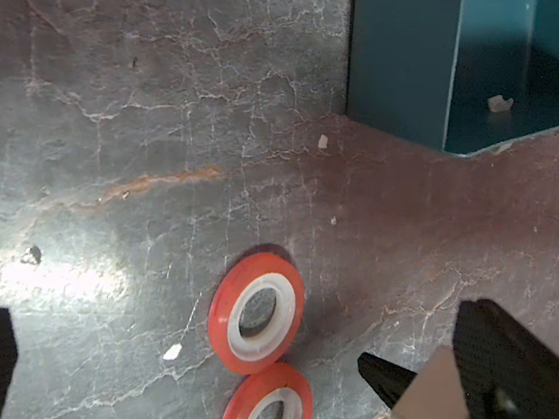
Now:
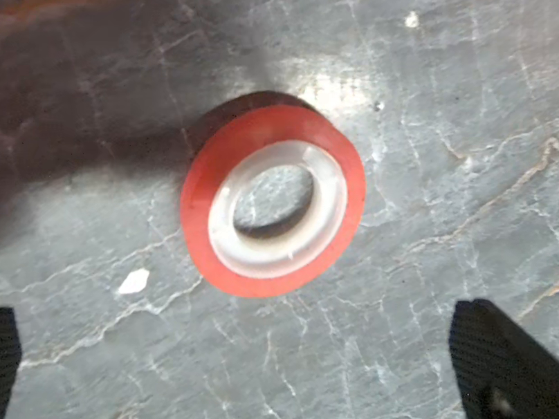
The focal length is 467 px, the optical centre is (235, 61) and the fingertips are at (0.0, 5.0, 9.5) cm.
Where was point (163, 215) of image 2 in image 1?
[201, 308]
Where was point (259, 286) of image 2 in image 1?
[241, 366]
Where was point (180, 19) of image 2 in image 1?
[242, 196]
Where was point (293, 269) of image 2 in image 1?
[258, 358]
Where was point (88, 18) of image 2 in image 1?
[206, 186]
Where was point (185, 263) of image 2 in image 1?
[201, 345]
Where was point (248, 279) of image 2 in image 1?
[237, 359]
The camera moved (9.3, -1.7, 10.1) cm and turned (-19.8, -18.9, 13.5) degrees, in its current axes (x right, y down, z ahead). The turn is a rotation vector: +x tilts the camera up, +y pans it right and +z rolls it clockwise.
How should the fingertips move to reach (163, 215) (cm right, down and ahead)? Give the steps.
Same point in image 1: (201, 308)
Lens distortion: small
Corrected for the turn = (201, 308) rotated by (19.8, 18.9, -13.5) degrees = (391, 117)
Parallax in x = 391 − 163 = 228 px
Pixels from centre = 391 − 235 = 156 px
Depth = (focal length × move right − pixels from centre × move ahead) / parallax = (467 × 9.3 − 156 × 10.1) / 228 = (4343.1 − 1575.6) / 228 = 2767.5 / 228 = 12.1 cm
Right of the camera ≈ -1.9 cm
Down from the camera ≈ 3.7 cm
Offset = (right, down, depth) − fingertips = (-1.9, 3.7, 12.1) − (0.0, 5.0, 9.5) = (-1.9, -1.3, 2.6) cm
Between the fingers? no
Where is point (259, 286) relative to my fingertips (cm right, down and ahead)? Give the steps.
Same point in image 1: (241, 366)
Lens distortion: small
Corrected for the turn = (241, 366) rotated by (19.8, 18.9, -13.5) degrees = (439, 160)
Parallax in x = 439 − 259 = 180 px
Pixels from centre = 439 − 235 = 204 px
Depth = (focal length × move right − pixels from centre × move ahead) / parallax = (467 × 9.3 − 204 × 10.1) / 180 = (4343.1 − 2060.4) / 180 = 2282.7 / 180 = 12.7 cm
Right of the camera ≈ 0.7 cm
Down from the camera ≈ 5.7 cm
Offset = (right, down, depth) − fingertips = (0.7, 5.7, 12.7) − (0.0, 5.0, 9.5) = (0.7, 0.7, 3.2) cm
Between the fingers? no
